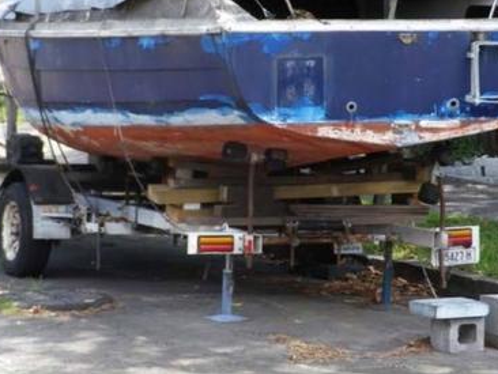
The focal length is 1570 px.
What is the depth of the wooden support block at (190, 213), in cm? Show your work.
Opposite edges: (164, 212), (221, 212)
True span: about 37.3 cm
Span in the image = 221 - 164 = 57 px
Distance = focal length * true span / span in the image = 1570 * 37.3 / 57 = 1027.4 cm
